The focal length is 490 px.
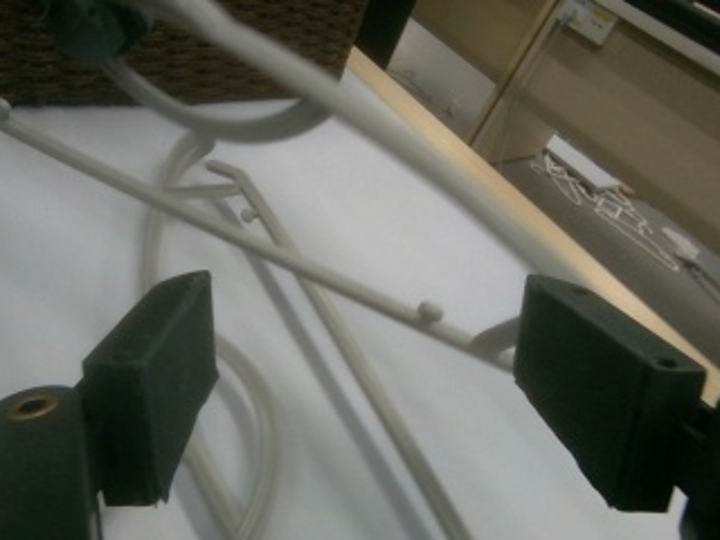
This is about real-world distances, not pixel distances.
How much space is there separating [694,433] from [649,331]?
0.052 feet

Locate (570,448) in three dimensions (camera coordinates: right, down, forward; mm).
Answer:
(37, 32, 89)

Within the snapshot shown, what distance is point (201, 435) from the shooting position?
226 millimetres

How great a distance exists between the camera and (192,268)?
0.954 ft

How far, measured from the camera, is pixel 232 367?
0.254 metres

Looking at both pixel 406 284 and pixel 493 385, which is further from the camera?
pixel 406 284

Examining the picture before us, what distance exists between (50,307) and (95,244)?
5.1 centimetres

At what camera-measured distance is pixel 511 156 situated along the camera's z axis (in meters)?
2.127

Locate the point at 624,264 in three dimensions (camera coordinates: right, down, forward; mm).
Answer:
(974, -22, 1887)

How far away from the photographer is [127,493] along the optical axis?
6.7 cm

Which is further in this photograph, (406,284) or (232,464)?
(406,284)

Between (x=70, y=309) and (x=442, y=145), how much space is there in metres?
0.425

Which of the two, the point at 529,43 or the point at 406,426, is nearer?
the point at 406,426

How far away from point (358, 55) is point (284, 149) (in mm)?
280

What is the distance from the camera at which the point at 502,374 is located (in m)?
0.325

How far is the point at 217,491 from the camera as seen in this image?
209 mm

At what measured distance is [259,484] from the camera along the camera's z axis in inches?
8.61
